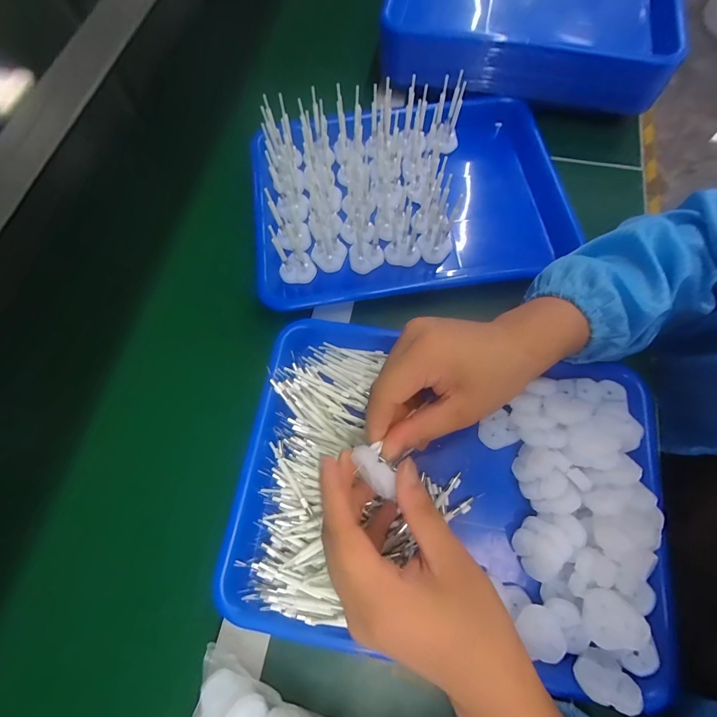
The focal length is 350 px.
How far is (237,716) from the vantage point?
235mm

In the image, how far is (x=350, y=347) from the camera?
33.9 centimetres

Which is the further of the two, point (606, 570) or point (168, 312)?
point (168, 312)

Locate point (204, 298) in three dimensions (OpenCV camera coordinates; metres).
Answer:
(-0.346, -0.136, 0.788)

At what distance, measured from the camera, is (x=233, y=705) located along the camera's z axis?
0.783ft

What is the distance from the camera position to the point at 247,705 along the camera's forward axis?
240mm

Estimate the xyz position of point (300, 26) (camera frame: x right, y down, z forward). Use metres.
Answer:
(-0.203, -1.157, 1.216)

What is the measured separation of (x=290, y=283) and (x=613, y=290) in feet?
0.930

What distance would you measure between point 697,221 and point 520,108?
0.815 feet

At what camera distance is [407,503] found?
0.672 feet

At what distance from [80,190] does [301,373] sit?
2.120 feet

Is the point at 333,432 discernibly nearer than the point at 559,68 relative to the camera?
Yes

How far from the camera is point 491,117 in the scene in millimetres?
436

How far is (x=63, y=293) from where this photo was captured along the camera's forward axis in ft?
2.257

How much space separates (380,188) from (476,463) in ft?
1.000

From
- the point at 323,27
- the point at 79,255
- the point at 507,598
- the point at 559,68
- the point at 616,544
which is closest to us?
the point at 616,544

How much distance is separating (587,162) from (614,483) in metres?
0.377

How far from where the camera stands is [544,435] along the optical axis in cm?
29.1

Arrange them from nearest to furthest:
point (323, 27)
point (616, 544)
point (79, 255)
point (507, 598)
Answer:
point (616, 544) → point (507, 598) → point (79, 255) → point (323, 27)

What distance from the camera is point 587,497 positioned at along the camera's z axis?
0.269 metres

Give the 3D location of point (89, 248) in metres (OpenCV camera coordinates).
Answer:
(-0.527, -0.216, 0.683)

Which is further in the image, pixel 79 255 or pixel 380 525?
pixel 79 255

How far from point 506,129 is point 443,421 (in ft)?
1.354
